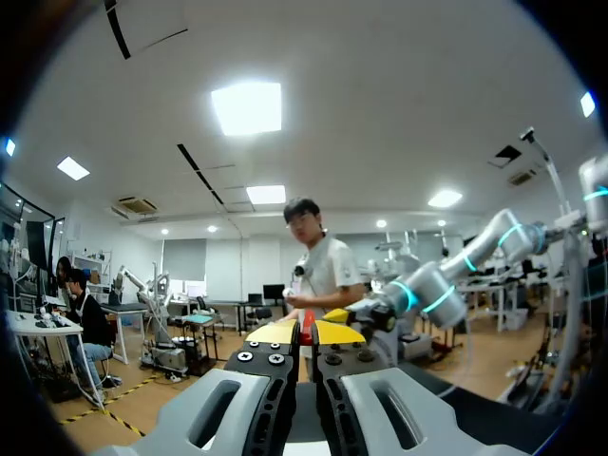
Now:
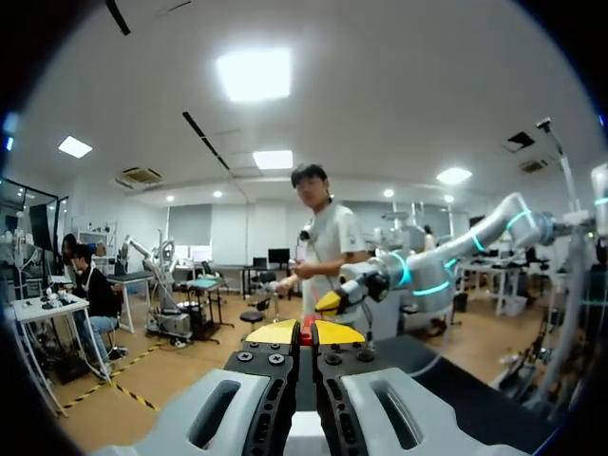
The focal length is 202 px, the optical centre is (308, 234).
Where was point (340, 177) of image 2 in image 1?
[333, 210]
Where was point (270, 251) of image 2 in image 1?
[265, 287]
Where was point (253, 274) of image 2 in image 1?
[248, 310]
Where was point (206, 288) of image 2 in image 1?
[201, 323]
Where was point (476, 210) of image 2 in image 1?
[468, 231]
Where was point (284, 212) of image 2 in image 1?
[278, 247]
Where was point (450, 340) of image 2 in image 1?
[453, 363]
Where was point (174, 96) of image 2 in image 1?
[170, 128]
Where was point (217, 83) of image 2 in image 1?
[211, 117]
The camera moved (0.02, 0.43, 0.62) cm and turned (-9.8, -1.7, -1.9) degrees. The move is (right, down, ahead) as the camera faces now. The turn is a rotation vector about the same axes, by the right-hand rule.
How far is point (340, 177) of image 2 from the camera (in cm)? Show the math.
In image 1: (333, 210)
Lens distortion: small
Corrected for the turn = (333, 210) rotated by (9.8, 1.7, 1.9) degrees = (342, 175)
Parallax in x = 342 - 340 = 2 px, too small to triangulate
Depth by eye: about 386.4 cm
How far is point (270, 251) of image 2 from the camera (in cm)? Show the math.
In image 1: (265, 287)
Lens distortion: small
Corrected for the turn = (265, 287) rotated by (9.8, 1.7, 1.9) degrees = (271, 250)
Parallax in x = 271 - 270 = 1 px, too small to triangulate
Depth by eye: about 459.4 cm
